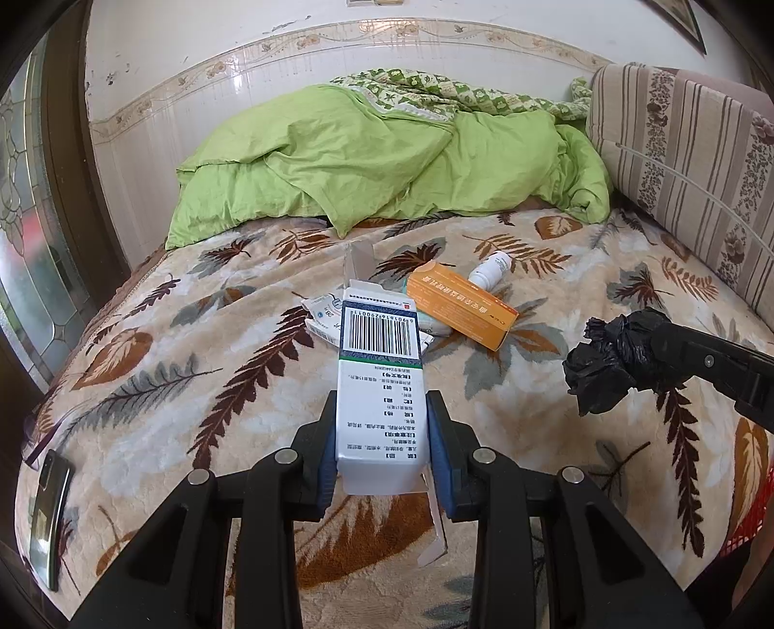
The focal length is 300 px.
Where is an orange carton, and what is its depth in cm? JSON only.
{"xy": [441, 293], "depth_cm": 25.9}
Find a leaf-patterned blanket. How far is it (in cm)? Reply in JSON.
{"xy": [205, 370], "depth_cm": 25.4}
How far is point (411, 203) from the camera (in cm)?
56.0
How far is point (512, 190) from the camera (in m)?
0.540
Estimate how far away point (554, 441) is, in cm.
16.7
